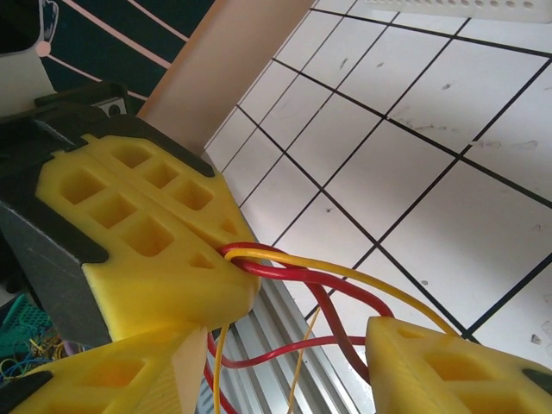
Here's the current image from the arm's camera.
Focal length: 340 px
Query: What's the depth to the point at (255, 191)? No need to be exact. Answer in a sentence.
Result: From the lens, the point at (255, 191) is about 46cm away.
Query: What's the depth to the point at (53, 246)? No need to be exact. Answer in a sentence.
Result: From the lens, the point at (53, 246) is about 8cm away.
Query: What's the depth to the point at (186, 258)? No need to be exact. Answer in a sentence.
Result: From the lens, the point at (186, 258) is about 8cm away.
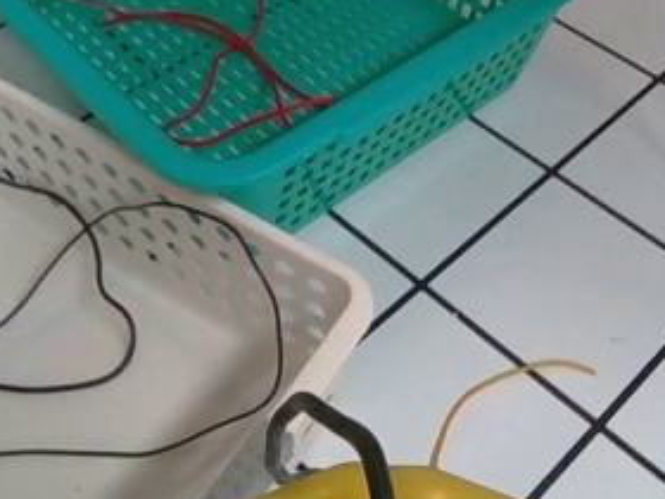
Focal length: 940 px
Query: What's the depth to the point at (459, 91)? No need to be exact. Answer in a sentence.
Result: From the lens, the point at (459, 91) is about 44cm away.
Query: What's the depth to the point at (326, 129)? No need to be exact. Answer in a sentence.
Result: From the lens, the point at (326, 129) is about 35cm away.
Query: What's the depth to the point at (369, 39)? No need to be exact. Answer in a sentence.
Result: From the lens, the point at (369, 39) is about 53cm away.
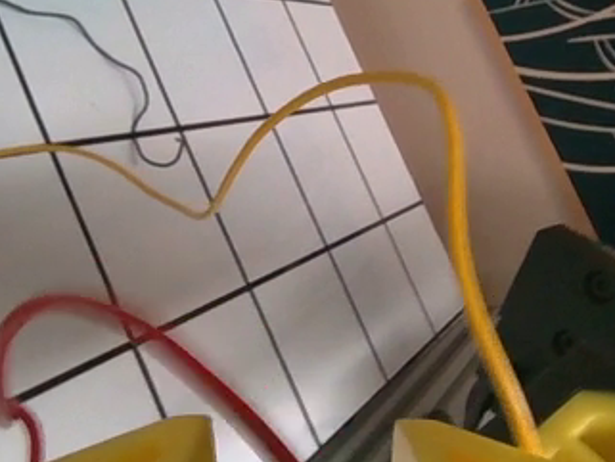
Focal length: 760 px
Query: What's the depth to the point at (48, 140)? No need to be exact. Answer in a sentence.
Result: From the lens, the point at (48, 140) is about 35cm away.
Query: What's the depth to the point at (384, 33)? No need to be exact. Answer in a sentence.
Result: From the lens, the point at (384, 33) is about 74cm away.
Query: What's the depth to the point at (328, 219)? No need to be exact. Answer in a sentence.
Result: From the lens, the point at (328, 219) is about 54cm away.
